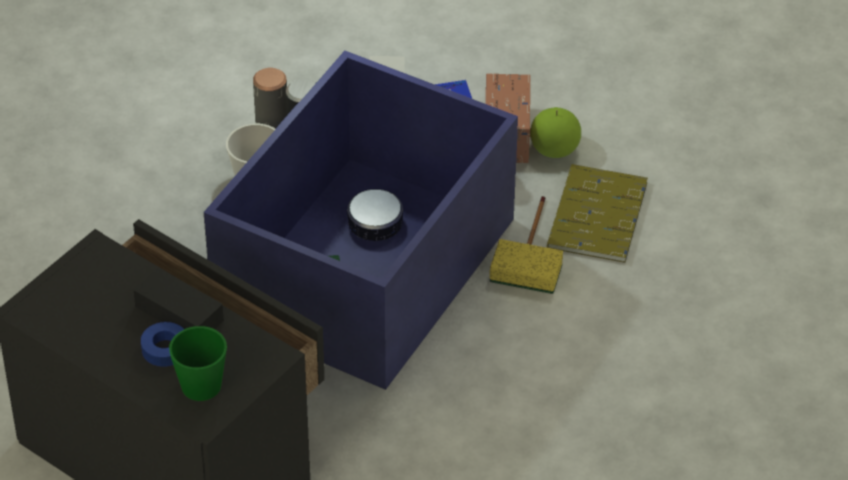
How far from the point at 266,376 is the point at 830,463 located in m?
0.84

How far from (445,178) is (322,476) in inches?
23.01

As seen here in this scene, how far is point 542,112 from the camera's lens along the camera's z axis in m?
4.05

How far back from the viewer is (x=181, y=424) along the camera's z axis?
334.3cm

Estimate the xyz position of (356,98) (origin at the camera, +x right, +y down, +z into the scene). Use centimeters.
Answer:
(-10.4, -21.9, 396.8)

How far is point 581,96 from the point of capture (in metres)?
4.18

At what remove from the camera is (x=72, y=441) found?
3555 millimetres

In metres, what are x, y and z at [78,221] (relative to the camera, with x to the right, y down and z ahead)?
(-0.535, -0.029, 3.979)

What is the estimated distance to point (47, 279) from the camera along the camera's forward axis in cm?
352.2

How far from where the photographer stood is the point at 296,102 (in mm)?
3981

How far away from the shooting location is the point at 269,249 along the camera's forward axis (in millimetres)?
3663

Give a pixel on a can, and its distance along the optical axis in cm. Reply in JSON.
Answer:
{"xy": [270, 96], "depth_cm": 400.5}

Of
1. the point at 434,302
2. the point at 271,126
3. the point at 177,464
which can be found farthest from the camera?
the point at 271,126

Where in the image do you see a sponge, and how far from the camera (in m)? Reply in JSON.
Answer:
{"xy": [526, 266], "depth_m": 3.871}

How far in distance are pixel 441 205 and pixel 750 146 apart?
64.8cm

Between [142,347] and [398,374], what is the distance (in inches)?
19.27

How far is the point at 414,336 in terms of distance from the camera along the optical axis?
3.77 meters

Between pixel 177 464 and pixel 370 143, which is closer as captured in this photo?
pixel 177 464

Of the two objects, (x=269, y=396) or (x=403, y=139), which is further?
(x=403, y=139)
